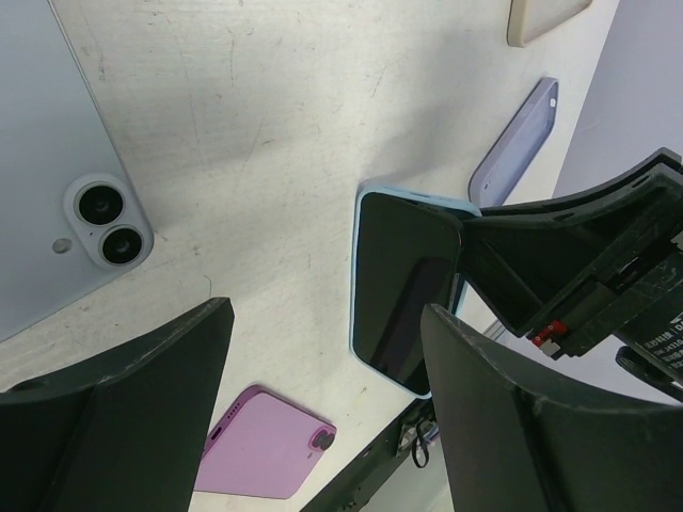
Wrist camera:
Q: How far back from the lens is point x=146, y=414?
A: 8.7 centimeters, roughly.
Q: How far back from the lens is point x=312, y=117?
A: 20.8 centimeters, roughly.
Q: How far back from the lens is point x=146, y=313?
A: 18.3 centimeters, roughly.
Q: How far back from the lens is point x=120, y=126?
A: 14.4 centimeters, roughly.
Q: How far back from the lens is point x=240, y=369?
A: 24.6 centimeters, roughly.
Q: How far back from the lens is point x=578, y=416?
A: 5.2 centimeters, roughly.
